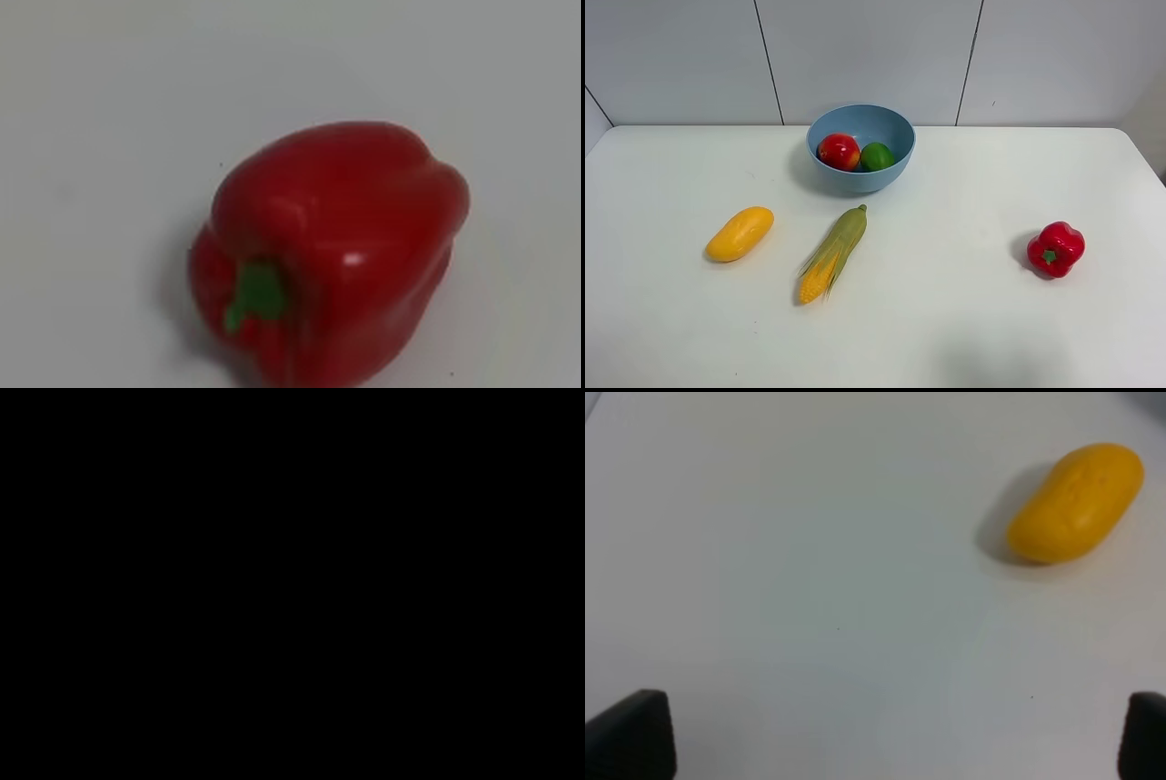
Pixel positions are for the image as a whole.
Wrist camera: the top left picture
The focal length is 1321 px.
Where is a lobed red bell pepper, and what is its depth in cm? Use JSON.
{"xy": [331, 257], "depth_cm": 37.2}
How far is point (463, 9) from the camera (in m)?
0.535
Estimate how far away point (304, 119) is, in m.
0.487
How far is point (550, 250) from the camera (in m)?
0.458
